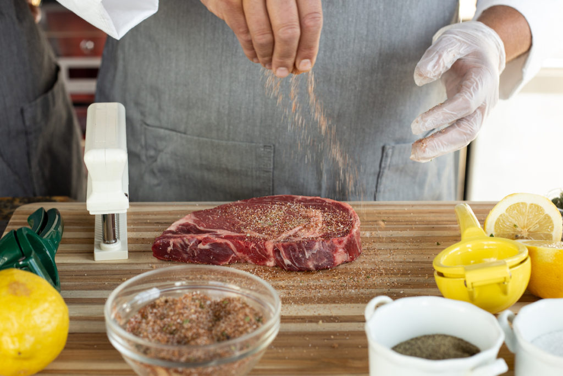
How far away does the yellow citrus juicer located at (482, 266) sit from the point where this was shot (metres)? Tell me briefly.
Somewhere near 0.721 meters.
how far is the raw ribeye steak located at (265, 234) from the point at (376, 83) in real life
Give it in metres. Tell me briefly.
I'd say 0.290 meters.
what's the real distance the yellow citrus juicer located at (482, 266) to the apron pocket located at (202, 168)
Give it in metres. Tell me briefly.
I'd say 0.474 meters.
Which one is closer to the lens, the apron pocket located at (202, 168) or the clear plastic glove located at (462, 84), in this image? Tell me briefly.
I'd say the clear plastic glove.
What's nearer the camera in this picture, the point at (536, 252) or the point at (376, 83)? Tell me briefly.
The point at (536, 252) sits closer.
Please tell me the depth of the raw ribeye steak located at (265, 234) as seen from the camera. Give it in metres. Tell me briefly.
Looks like 0.862 meters.
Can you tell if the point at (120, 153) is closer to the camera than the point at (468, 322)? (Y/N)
N
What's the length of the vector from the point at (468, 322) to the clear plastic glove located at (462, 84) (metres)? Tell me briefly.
About 0.363 meters apart.
